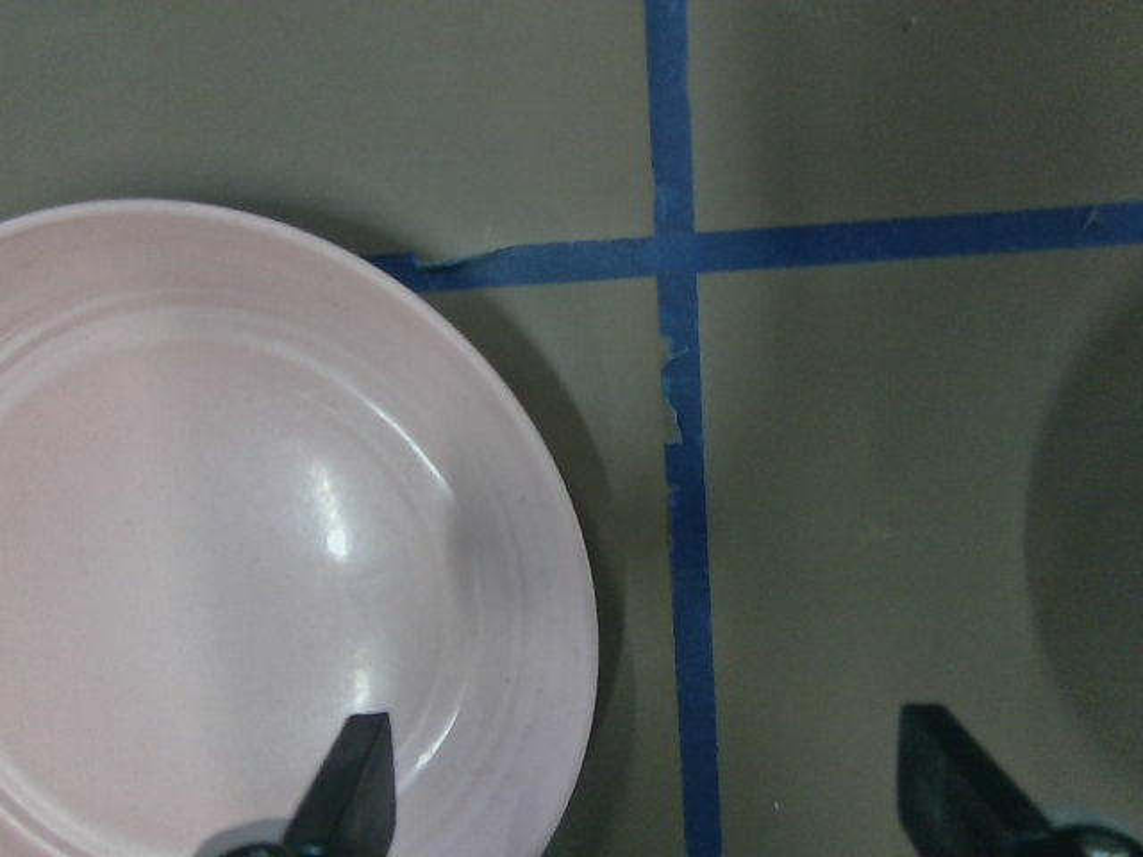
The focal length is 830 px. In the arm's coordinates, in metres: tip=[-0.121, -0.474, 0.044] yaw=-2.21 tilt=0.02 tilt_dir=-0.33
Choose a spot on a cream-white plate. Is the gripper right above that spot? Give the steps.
Cream-white plate: pixel (288, 516)
Where the gripper would land: (626, 630)
Offset right in the picture ≈ -0.087 m
Offset up in the picture ≈ 0.033 m
Picture right, in the arm's axes = (cos(yaw), sin(yaw)) = (cos(-2.21), sin(-2.21)) = (-0.597, -0.803)
Picture up, in the arm's axes = (-sin(yaw), cos(yaw)) = (0.803, -0.597)
Move = offset right * picture right + offset up * picture up = -0.087 * (-0.597, -0.803) + 0.033 * (0.803, -0.597) = (0.078, 0.050) m
Goal = tip + move = (-0.121, -0.474) + (0.078, 0.050) = (-0.043, -0.424) m
Distance to move = sqrt(0.078^2 + 0.050^2) = 0.093 m
Lined up (within 0.02 m)? 0.093 >= 0.02, so no
